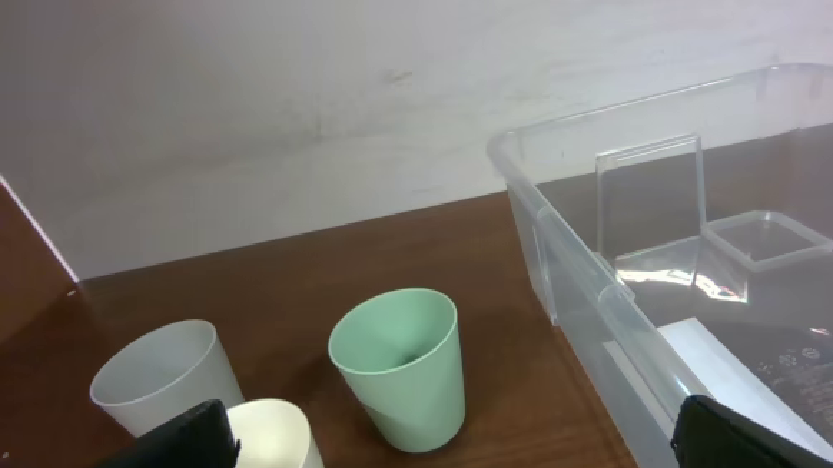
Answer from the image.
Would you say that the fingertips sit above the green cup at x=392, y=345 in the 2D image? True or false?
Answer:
False.
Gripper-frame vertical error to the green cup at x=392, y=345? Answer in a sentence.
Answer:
The up/down move of the end effector in its own frame that lines it up with the green cup at x=392, y=345 is 4.8 inches down.
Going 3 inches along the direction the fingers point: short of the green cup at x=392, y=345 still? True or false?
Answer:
True.
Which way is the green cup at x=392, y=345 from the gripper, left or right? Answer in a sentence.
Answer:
The side of the gripper that the green cup at x=392, y=345 is on is the left.
